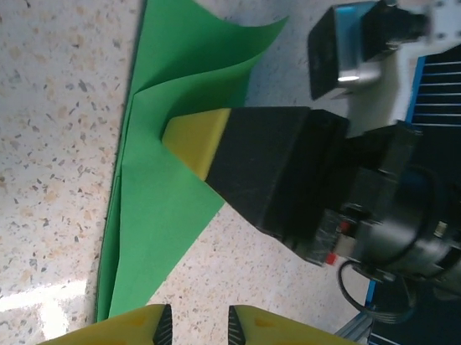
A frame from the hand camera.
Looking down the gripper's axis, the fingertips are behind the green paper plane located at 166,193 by 10.2 centimetres.
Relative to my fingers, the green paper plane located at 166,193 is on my left.
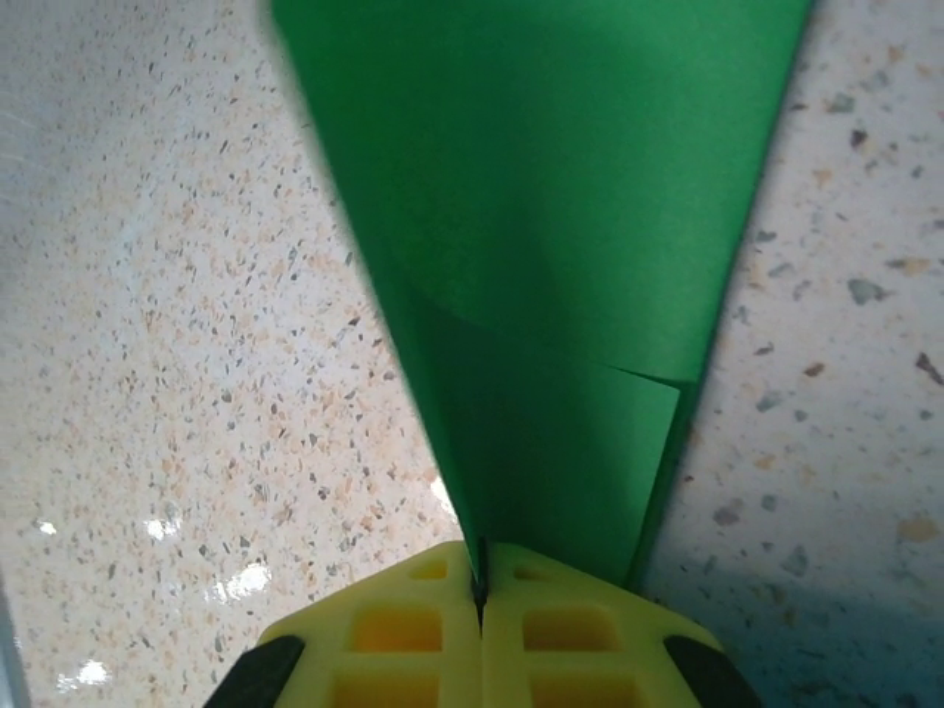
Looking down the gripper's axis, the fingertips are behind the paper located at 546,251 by 3.1 centimetres.
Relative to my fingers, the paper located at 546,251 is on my right.
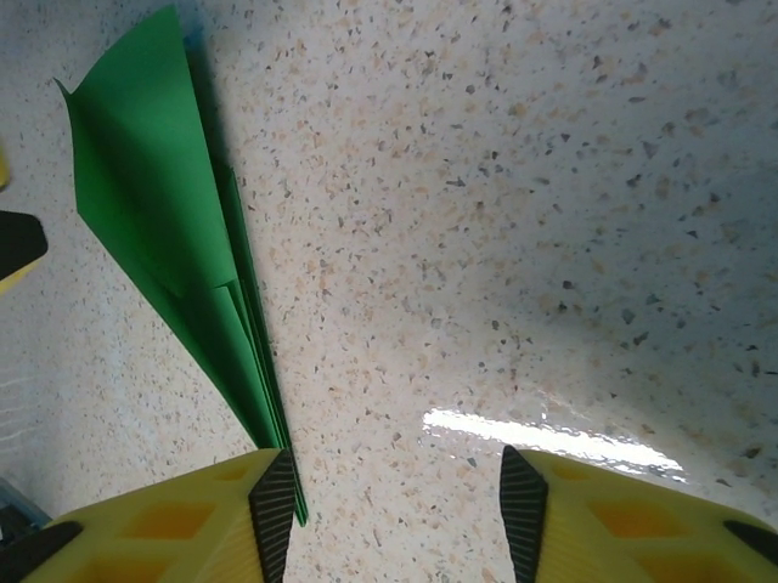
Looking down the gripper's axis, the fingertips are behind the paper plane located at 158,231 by 12.7 centimetres.
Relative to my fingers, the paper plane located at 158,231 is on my left.
